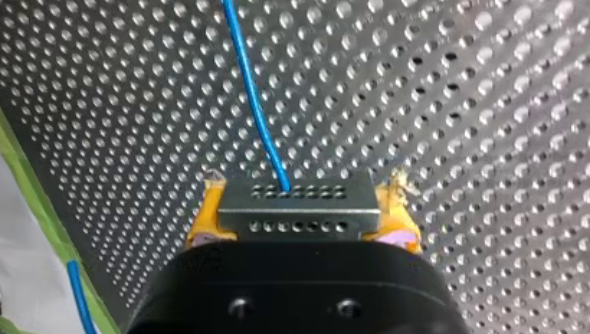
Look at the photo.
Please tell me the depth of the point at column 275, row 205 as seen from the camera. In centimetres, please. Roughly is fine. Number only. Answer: 11
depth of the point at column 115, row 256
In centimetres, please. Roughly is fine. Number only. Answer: 51
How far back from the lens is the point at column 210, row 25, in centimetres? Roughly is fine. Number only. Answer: 31
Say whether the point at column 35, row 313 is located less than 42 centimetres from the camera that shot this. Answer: No
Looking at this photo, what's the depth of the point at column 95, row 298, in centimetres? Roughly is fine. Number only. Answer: 59
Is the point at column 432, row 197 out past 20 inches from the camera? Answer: No
